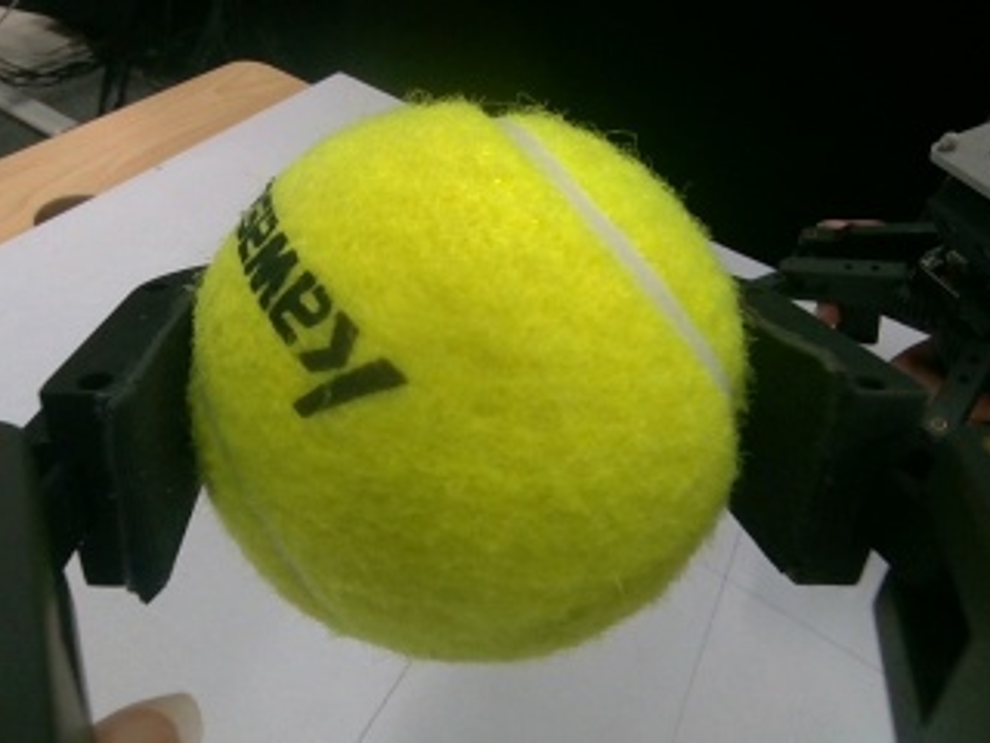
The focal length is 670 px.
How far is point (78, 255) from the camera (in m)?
0.365
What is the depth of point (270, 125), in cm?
49.2
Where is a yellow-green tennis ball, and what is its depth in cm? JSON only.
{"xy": [468, 382], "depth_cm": 5.0}
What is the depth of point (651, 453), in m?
0.053
